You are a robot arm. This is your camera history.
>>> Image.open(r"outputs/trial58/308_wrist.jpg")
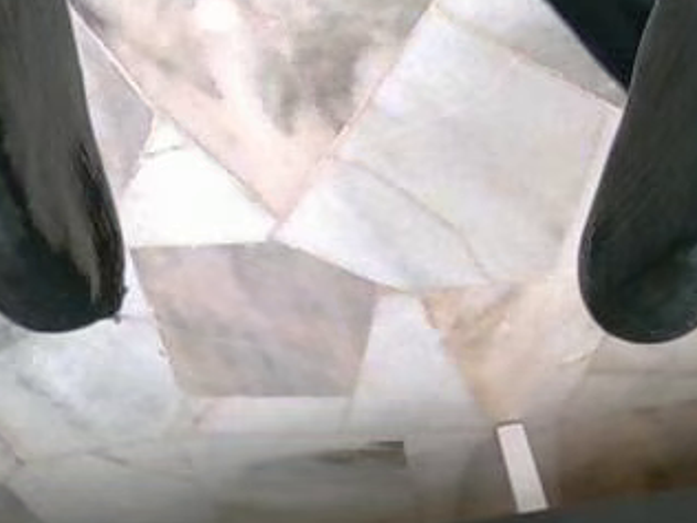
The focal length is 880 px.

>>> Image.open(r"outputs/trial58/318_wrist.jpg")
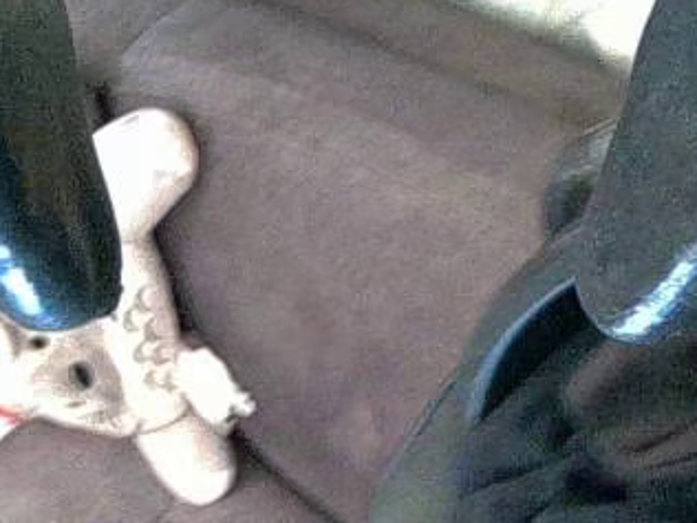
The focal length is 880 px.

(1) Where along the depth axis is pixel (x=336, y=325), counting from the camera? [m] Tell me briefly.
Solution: Roughly 0.709 m.
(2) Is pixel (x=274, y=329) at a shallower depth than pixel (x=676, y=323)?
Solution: No
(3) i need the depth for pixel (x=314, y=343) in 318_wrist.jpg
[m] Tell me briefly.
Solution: 0.735 m, roughly.
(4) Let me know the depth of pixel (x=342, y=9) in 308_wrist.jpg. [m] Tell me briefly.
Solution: Roughly 0.792 m.
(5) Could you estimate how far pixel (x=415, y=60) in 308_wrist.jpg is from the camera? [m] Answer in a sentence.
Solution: It's 0.830 m away.
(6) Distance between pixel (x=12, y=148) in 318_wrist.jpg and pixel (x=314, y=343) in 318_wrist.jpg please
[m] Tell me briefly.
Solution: Roughly 0.670 m.
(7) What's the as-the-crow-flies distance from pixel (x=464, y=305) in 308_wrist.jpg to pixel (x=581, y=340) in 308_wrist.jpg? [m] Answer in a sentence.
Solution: My estimate is 0.173 m.
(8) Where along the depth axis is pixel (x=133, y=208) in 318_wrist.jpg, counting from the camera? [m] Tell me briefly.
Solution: About 0.727 m.
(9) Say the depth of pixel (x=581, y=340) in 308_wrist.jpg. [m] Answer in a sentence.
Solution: It's 1.090 m away.
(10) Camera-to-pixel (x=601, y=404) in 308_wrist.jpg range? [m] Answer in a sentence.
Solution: The depth is 1.173 m.
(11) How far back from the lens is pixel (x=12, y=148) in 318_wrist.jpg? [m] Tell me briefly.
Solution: Maybe 0.070 m.
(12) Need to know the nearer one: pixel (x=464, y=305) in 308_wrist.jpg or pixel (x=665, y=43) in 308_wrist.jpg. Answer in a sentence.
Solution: That's pixel (x=665, y=43) in 308_wrist.jpg.
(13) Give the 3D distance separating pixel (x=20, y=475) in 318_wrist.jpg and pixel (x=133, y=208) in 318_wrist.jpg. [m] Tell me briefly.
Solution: roughly 0.422 m
